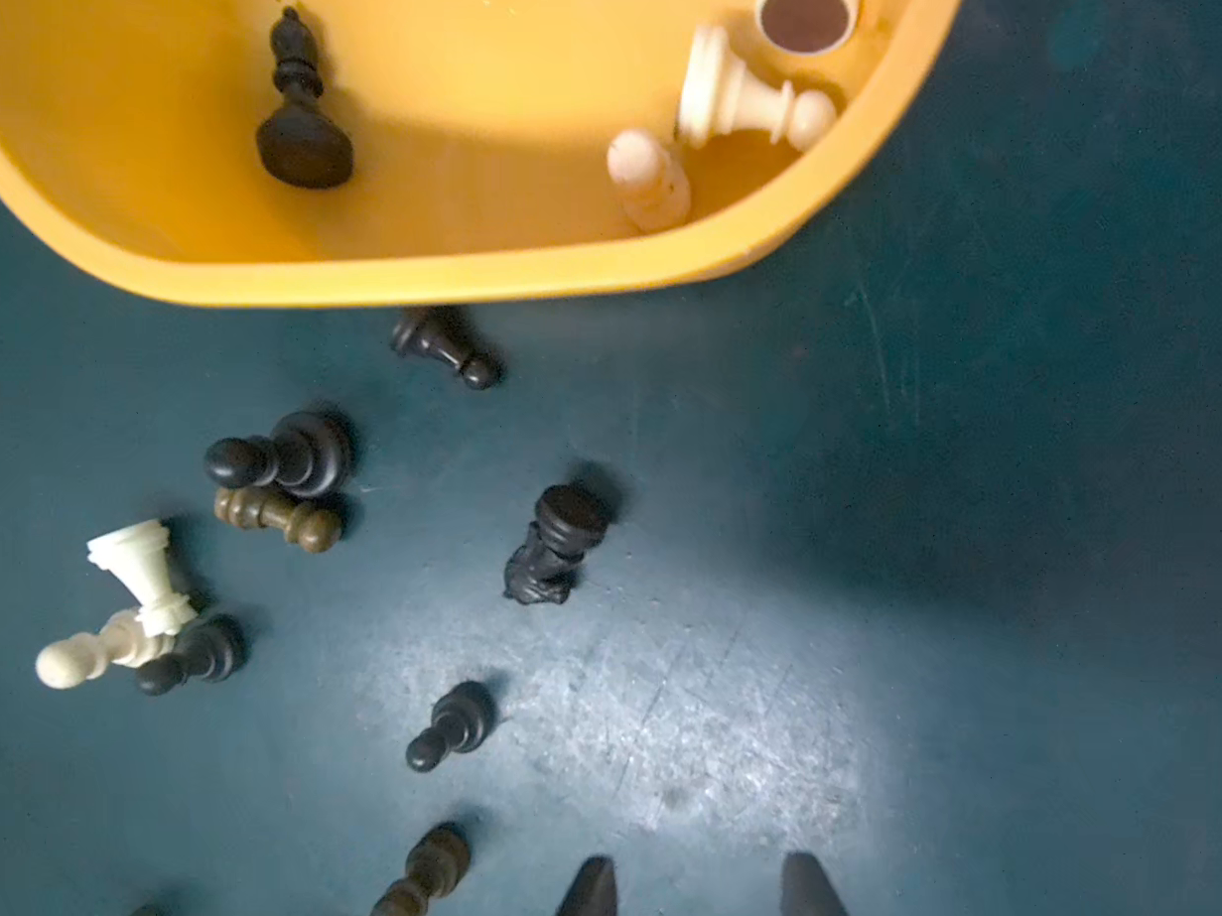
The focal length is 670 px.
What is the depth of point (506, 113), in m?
0.159
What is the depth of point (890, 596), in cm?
16.4
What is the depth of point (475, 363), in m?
0.165
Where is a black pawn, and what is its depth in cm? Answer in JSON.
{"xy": [464, 712], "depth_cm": 17.8}
